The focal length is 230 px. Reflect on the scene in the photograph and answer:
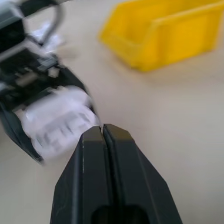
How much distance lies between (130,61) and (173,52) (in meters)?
0.070

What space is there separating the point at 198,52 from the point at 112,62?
0.464ft

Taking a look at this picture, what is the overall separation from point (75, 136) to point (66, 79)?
0.224ft

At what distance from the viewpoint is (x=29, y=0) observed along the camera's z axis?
0.634ft

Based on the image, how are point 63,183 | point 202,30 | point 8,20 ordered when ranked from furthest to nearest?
point 202,30
point 8,20
point 63,183

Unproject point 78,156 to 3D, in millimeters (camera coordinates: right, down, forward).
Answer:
(-10, 13, 68)

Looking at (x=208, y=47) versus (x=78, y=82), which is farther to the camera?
(x=208, y=47)

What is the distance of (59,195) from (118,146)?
0.024m

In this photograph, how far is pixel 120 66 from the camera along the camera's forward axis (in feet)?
1.278

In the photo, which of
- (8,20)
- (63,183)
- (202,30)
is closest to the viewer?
(63,183)

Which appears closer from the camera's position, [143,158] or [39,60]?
[143,158]

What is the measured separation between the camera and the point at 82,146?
0.236ft

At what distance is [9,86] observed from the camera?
7.82 inches

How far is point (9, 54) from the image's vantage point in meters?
0.197

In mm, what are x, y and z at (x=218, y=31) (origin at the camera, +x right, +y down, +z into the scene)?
(169, -127, 385)

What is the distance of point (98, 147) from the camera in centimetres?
7.2

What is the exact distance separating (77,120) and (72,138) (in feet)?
0.046

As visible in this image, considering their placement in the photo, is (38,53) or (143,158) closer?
(143,158)

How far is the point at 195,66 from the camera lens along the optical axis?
374 millimetres

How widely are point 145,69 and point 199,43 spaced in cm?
10.0

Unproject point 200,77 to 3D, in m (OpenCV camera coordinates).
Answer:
(0.128, -0.050, 0.351)

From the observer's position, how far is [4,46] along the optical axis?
18.5 cm

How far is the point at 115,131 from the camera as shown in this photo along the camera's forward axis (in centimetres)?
8.5
